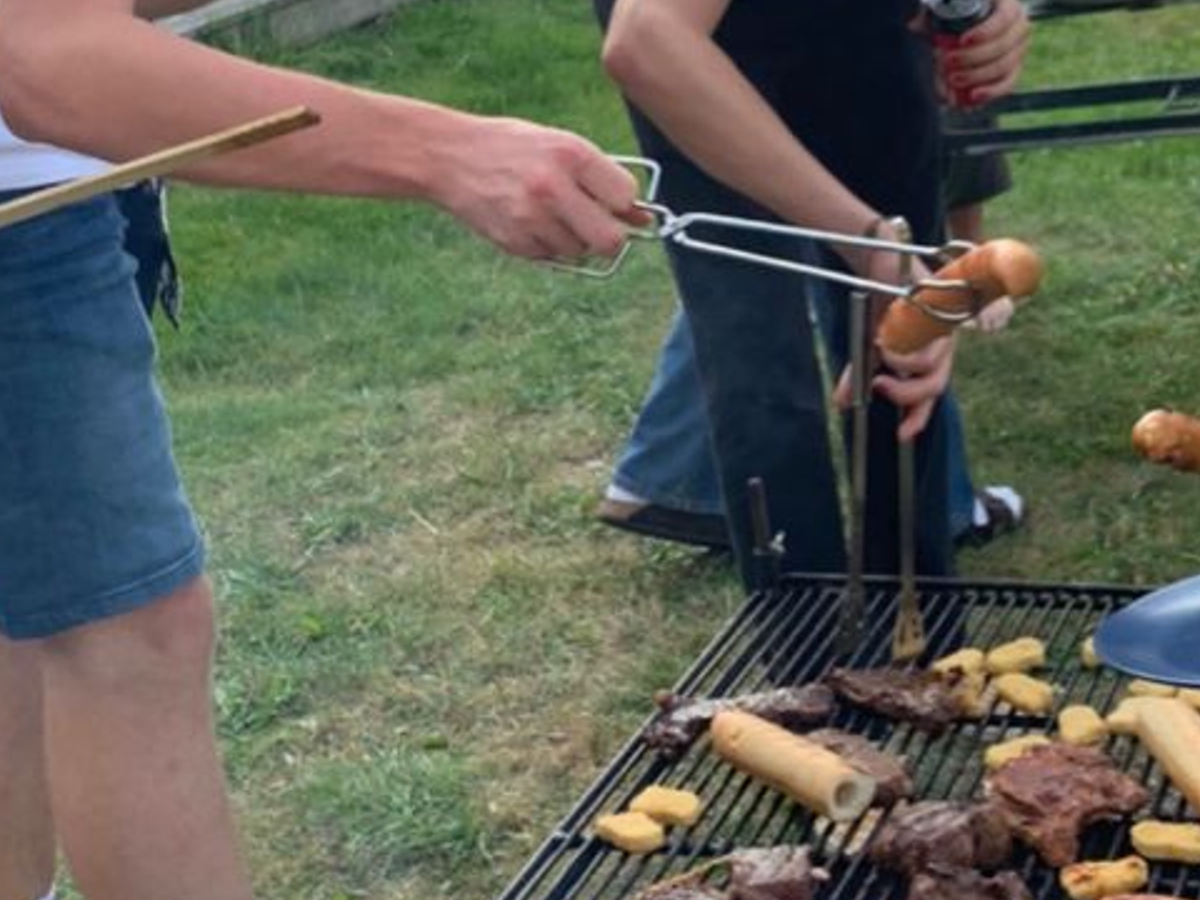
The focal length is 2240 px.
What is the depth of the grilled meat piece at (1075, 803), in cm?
245.5
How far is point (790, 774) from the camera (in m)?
2.557
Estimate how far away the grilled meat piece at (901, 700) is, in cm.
270.7
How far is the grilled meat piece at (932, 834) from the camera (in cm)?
242.4
